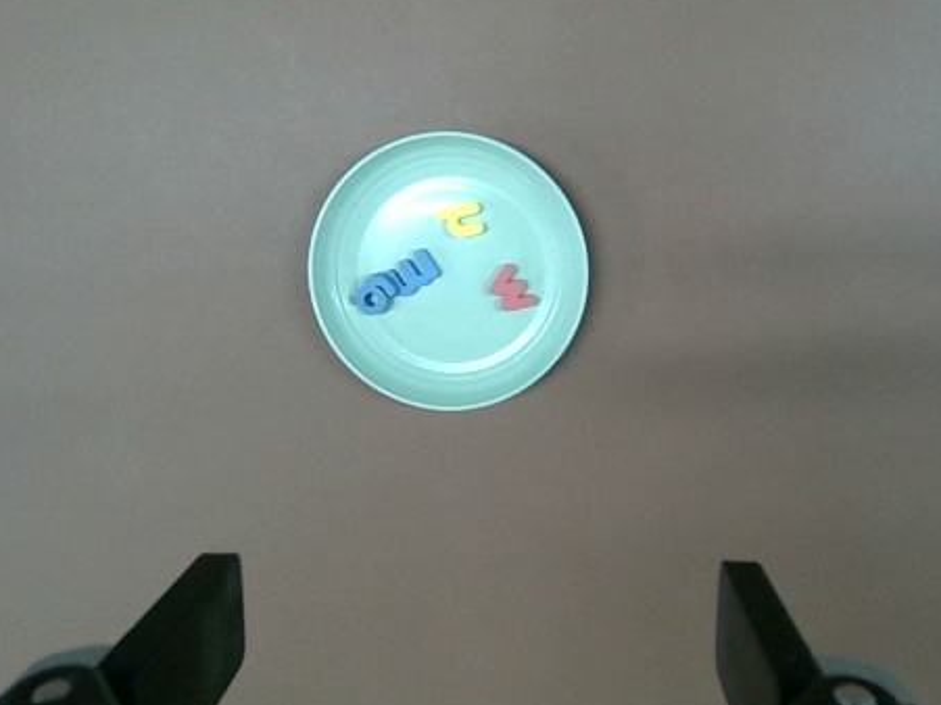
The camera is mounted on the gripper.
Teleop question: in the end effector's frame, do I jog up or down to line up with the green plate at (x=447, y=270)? up
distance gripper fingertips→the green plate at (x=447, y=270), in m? approximately 0.442 meters
